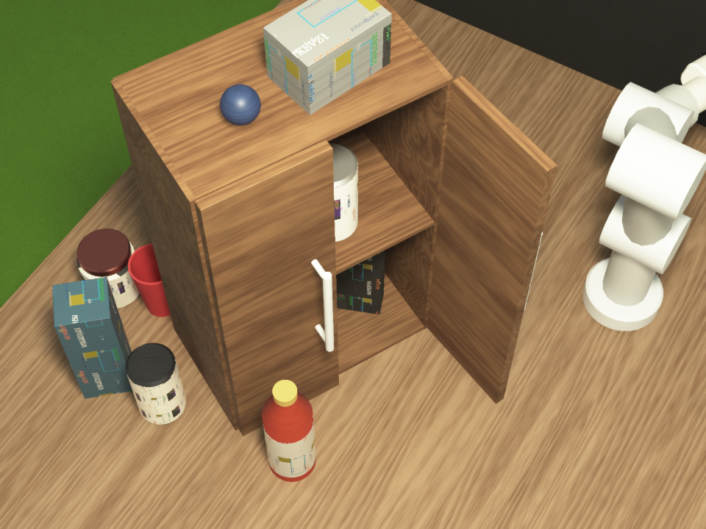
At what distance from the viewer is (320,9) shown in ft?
4.039

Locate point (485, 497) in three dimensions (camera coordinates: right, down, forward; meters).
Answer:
(0.178, 0.312, 1.583)

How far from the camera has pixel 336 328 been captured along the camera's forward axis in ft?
5.045

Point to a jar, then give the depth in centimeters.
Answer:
(108, 262), 166.9 centimeters

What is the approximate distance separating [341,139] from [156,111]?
0.371 m

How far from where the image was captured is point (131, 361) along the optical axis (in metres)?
1.559

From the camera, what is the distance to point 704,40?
180.1 centimetres

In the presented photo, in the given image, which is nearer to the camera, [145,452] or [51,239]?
[145,452]

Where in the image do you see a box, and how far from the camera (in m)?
(326, 48), 1.200 m

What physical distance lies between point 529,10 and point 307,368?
2.496ft

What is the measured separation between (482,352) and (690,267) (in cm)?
39.9

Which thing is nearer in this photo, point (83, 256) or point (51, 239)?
point (83, 256)

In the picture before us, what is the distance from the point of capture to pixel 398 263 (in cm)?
169.3

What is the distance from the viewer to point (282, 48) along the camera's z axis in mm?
1210

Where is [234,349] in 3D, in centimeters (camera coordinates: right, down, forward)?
(-14.3, 10.3, 143.4)

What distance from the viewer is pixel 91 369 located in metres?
1.601

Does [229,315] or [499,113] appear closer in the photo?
[499,113]

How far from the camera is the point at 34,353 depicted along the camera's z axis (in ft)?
5.595

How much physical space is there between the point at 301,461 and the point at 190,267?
0.341 metres
